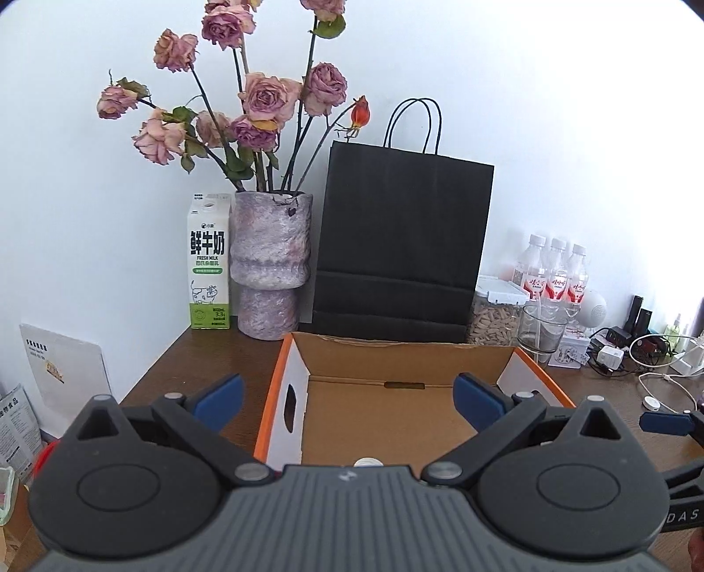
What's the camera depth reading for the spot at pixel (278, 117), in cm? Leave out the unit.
35.5
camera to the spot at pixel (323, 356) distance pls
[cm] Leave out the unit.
42.9
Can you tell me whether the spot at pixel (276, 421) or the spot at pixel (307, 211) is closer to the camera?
spot at pixel (276, 421)
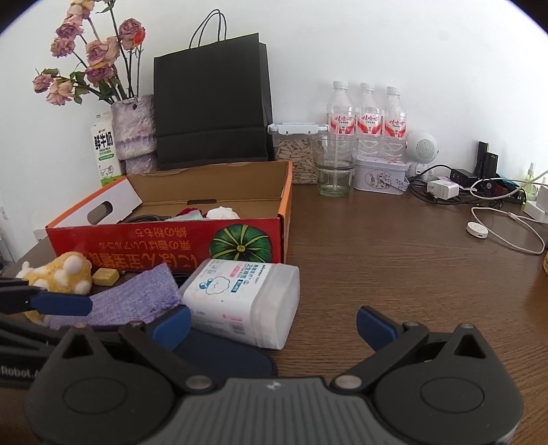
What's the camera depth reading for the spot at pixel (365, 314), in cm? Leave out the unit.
12.0
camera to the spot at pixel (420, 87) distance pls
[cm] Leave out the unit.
45.1
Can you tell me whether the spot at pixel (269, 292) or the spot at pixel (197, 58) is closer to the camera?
spot at pixel (269, 292)
